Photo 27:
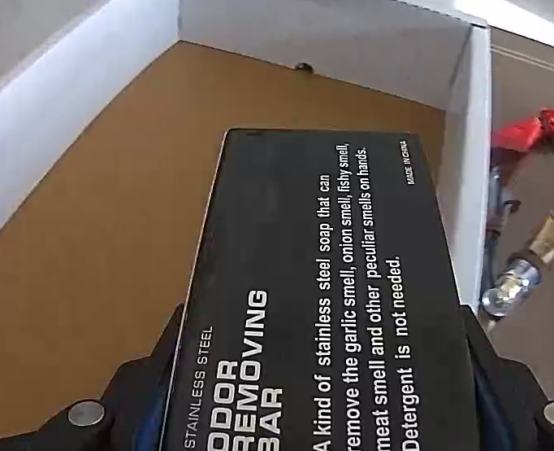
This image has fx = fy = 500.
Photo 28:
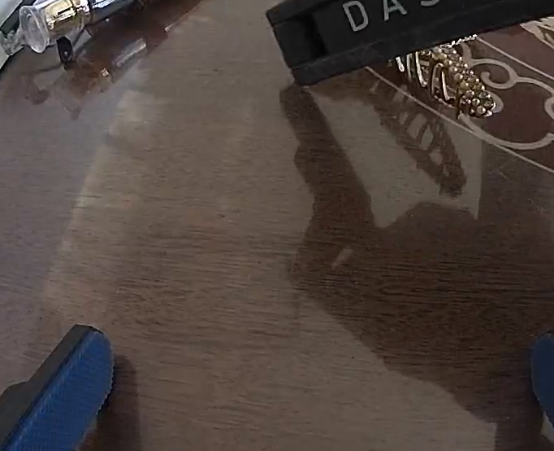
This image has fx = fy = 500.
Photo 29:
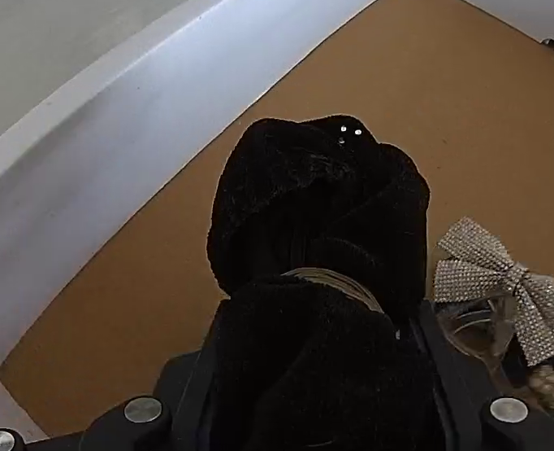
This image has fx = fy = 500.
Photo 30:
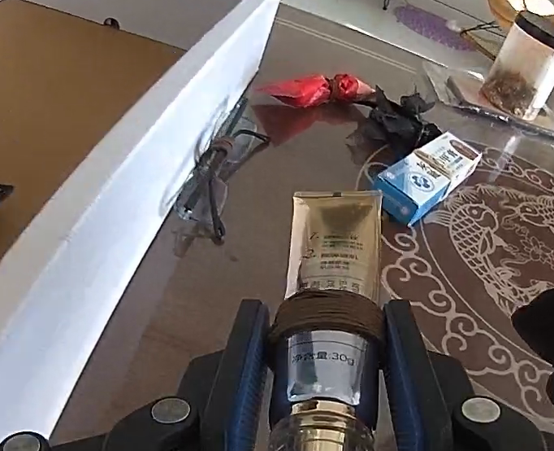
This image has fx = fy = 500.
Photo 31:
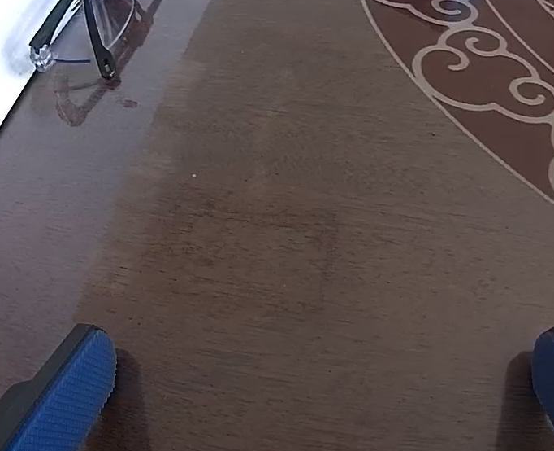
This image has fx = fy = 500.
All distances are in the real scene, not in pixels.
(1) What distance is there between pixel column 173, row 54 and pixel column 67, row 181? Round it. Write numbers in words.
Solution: Six centimetres
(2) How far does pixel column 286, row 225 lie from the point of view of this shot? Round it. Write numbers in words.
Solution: Fourteen centimetres
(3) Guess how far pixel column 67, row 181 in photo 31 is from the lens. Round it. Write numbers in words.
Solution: Fifteen centimetres
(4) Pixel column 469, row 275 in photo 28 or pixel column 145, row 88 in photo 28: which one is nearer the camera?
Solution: Pixel column 469, row 275 in photo 28
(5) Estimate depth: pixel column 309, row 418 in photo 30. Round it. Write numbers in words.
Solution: Nine centimetres
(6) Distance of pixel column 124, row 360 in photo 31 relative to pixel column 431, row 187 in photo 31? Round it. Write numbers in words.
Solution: Ten centimetres
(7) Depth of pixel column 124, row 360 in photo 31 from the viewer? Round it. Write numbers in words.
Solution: Twelve centimetres
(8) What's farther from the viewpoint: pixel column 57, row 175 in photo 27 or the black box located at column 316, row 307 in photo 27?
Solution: Pixel column 57, row 175 in photo 27
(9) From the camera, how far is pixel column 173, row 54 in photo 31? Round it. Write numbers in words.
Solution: Eighteen centimetres
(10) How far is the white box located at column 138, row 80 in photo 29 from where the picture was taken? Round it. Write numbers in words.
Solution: Twenty centimetres
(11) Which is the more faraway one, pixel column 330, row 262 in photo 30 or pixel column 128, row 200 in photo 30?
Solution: Pixel column 128, row 200 in photo 30
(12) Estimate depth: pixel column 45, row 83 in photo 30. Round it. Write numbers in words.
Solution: Thirty-eight centimetres
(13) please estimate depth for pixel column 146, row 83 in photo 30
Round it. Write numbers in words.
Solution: Forty-two centimetres
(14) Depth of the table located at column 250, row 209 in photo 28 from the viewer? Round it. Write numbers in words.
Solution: Fifteen centimetres
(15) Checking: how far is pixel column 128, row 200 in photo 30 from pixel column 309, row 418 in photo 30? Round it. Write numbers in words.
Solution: Sixteen centimetres
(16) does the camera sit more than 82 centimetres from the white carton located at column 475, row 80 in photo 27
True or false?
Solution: False
